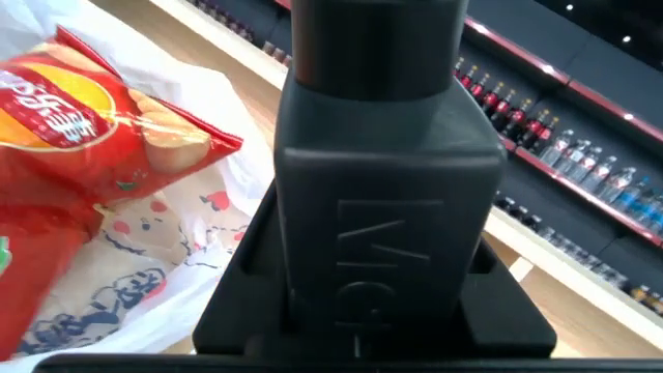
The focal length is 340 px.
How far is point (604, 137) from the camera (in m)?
1.568
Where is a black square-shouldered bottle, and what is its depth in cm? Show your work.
Location: (390, 159)
Edge pixels: (276, 166), (501, 166)
Apparent span = 501 − 276 = 225 px
Physical span ≈ 3.3 cm
Depth = focal length × physical span ÷ apparent span = 340 × 3.3 ÷ 225 = 5.0 cm
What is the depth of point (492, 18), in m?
1.670
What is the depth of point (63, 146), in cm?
18.0
